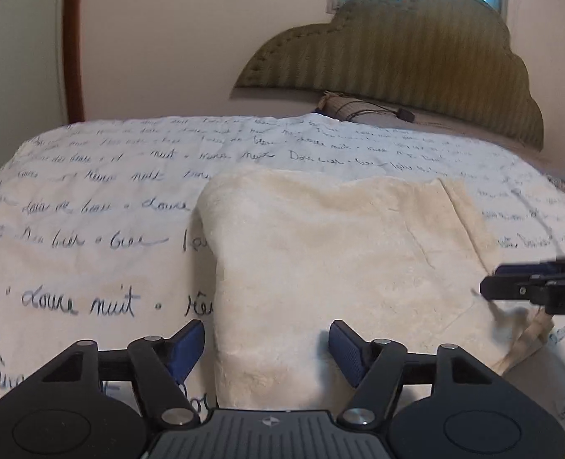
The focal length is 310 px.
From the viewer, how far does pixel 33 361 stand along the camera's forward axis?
0.424 feet

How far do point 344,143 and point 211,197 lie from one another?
1.217 feet

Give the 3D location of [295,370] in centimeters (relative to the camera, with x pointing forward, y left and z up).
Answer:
(12.3, -0.6, -6.0)

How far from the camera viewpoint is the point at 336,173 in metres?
0.403

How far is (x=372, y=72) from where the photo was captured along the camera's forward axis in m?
1.310

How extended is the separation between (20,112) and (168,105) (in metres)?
0.688

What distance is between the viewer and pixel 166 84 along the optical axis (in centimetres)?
124.2

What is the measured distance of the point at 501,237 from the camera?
33.1 cm

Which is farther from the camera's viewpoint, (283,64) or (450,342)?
(283,64)

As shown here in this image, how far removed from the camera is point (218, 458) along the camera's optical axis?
4.5cm

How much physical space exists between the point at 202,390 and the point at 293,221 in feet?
0.402

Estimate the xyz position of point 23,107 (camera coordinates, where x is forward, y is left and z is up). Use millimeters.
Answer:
(765, 910, 467)

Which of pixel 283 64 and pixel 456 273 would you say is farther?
pixel 283 64

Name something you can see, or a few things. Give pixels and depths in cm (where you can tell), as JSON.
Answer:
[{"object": "olive striped headboard", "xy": [398, 59], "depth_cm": 128.8}, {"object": "pillow", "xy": [356, 109], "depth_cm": 111.1}, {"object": "loose tie", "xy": [530, 337]}, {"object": "white bedspread", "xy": [78, 233], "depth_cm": 23.4}]

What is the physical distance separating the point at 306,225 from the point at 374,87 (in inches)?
54.80

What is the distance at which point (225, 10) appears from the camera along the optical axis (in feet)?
3.641

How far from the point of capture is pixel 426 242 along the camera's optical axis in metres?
0.237
